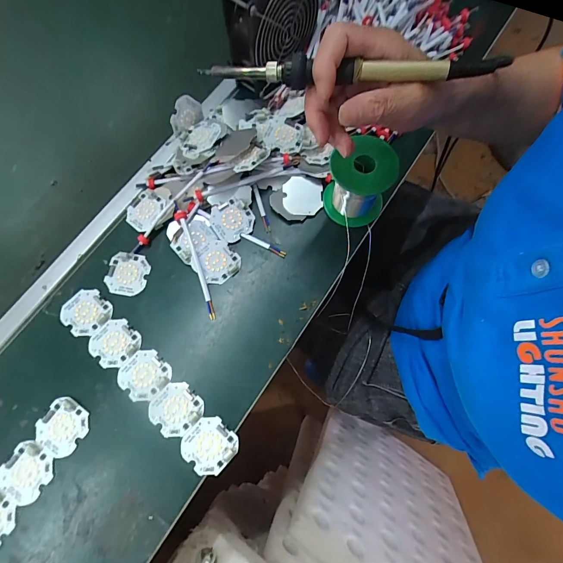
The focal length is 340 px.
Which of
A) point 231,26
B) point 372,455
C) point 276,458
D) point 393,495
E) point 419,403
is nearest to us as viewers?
point 231,26

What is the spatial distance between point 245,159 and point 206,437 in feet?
0.960

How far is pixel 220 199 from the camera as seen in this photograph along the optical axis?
0.391 metres

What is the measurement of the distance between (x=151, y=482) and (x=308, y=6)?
0.567 m

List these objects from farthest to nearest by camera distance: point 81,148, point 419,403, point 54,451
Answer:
1. point 81,148
2. point 419,403
3. point 54,451

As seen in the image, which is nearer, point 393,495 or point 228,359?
point 228,359

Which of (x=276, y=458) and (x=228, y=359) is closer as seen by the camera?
(x=228, y=359)

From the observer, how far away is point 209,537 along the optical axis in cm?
41.1

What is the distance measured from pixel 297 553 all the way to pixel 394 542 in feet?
0.671

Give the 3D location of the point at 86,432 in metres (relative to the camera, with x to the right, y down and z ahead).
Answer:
(-0.189, 0.146, 0.329)

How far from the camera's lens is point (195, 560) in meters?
0.408

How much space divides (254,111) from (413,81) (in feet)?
0.728

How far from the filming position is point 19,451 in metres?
0.325

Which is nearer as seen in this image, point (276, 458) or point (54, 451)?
point (54, 451)

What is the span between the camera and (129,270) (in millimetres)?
380

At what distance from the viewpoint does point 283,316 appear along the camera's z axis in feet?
1.201

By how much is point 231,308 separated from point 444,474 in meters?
0.918

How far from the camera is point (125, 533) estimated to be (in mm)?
307

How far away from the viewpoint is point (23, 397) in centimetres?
34.2

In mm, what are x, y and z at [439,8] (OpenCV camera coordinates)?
(216, -373, 465)

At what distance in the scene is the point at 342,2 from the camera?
0.451 m

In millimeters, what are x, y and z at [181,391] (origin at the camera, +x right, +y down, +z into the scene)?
(-100, 110, 341)

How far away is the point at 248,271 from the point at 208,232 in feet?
0.212
